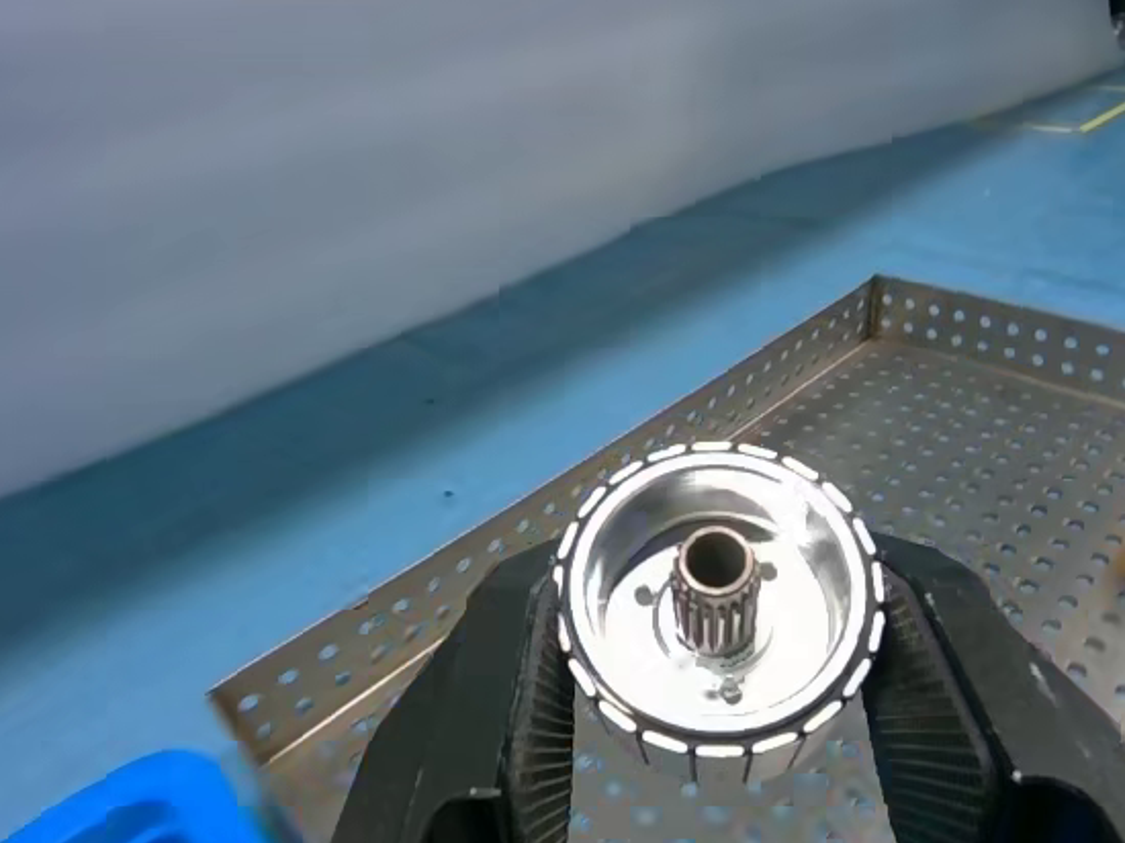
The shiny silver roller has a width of 1.3 inches.
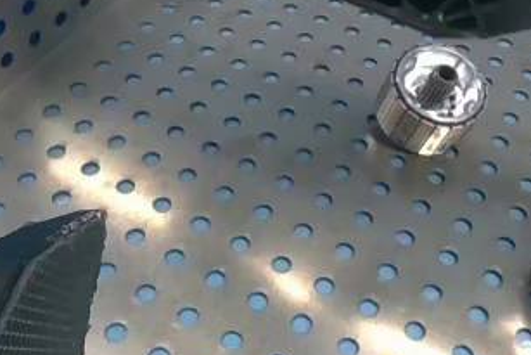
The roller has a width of 1.4 inches.
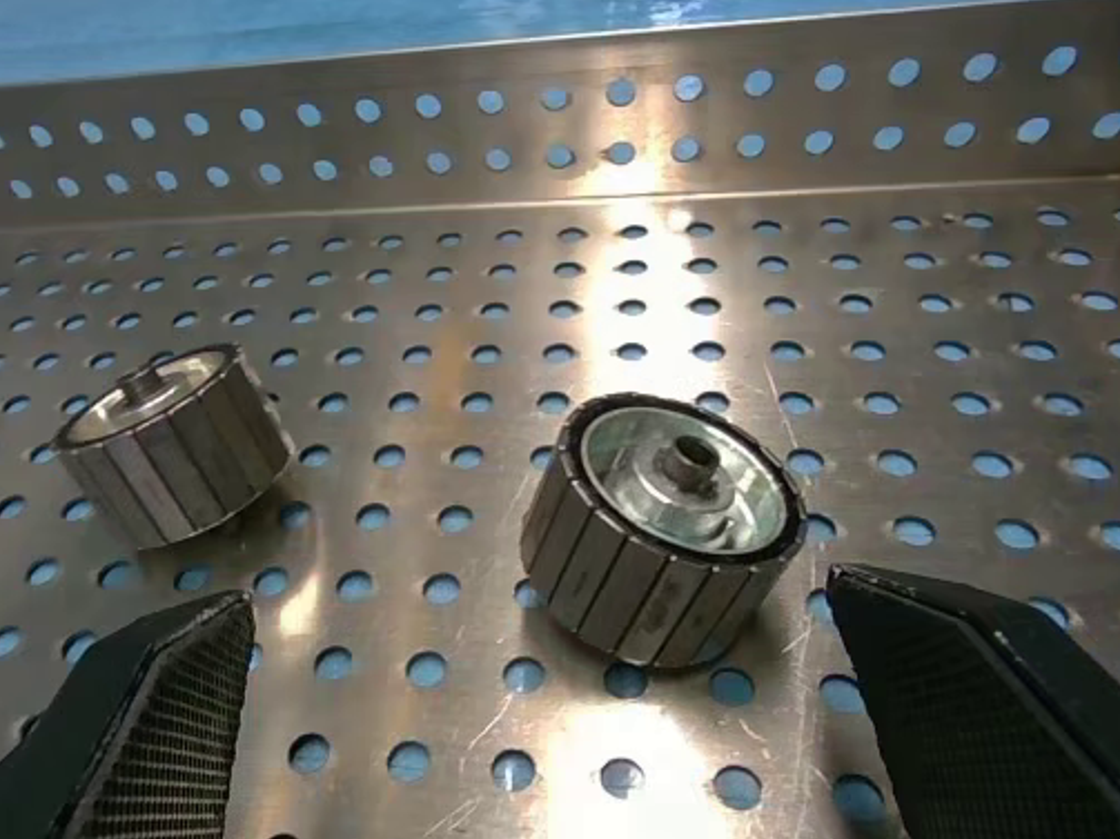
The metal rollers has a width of 1.4 inches.
